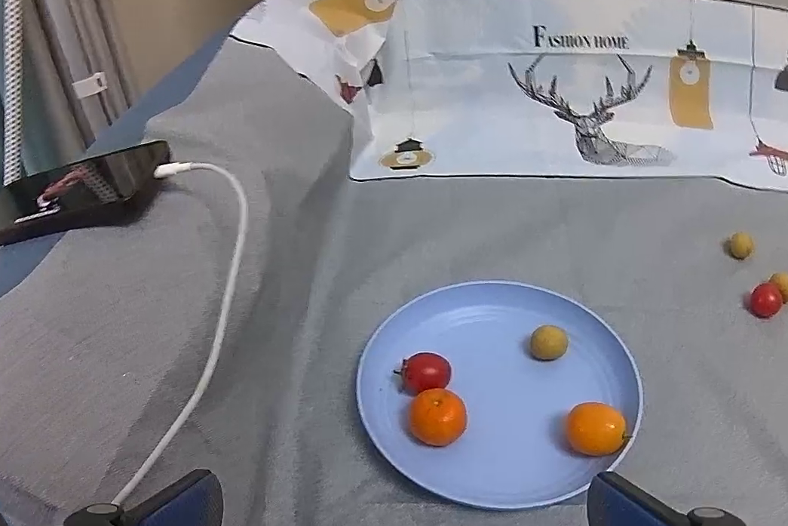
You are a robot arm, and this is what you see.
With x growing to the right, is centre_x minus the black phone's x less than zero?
no
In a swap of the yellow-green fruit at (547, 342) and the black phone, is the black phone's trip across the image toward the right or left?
right
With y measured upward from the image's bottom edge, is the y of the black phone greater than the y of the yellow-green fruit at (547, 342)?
yes
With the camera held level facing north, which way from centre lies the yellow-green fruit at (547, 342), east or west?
east
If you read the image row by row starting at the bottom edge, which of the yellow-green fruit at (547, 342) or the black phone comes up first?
the yellow-green fruit
